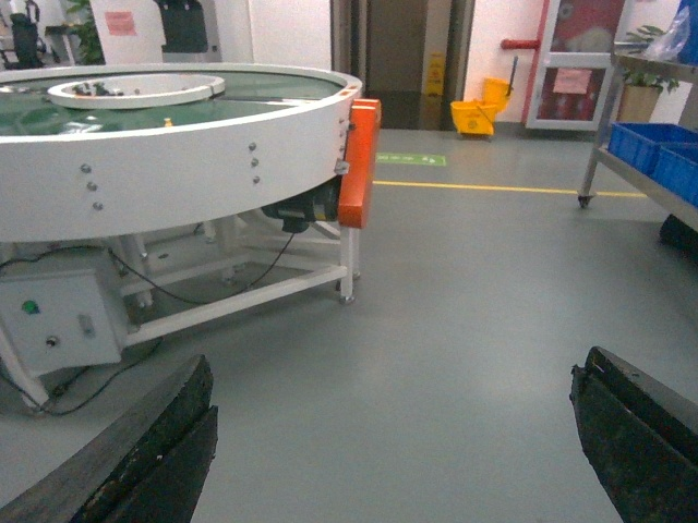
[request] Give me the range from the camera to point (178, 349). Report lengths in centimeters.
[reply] About 157.6 centimeters.
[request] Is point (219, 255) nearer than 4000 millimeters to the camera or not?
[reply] yes
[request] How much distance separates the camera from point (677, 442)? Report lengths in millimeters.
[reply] I'd say 74 millimeters.
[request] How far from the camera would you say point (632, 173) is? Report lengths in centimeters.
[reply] Depth: 226.4 centimeters.
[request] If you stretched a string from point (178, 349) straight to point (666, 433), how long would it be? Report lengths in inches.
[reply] roughly 65.9 inches
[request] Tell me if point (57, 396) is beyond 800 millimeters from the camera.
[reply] yes
